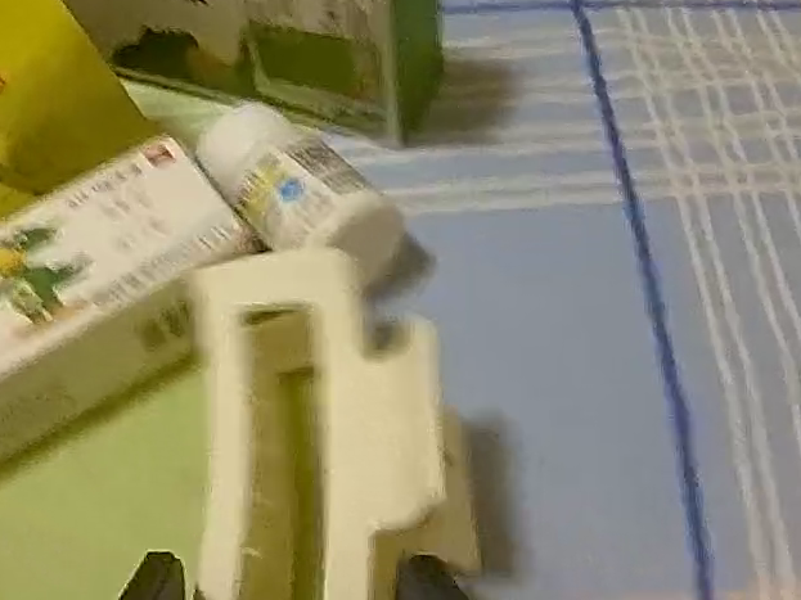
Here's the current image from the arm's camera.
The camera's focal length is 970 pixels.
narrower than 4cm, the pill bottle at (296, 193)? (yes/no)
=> yes
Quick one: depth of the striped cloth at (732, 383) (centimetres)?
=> about 19.5cm
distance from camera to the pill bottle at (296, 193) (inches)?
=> about 8.1in
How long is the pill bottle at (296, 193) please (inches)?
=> about 2.1in
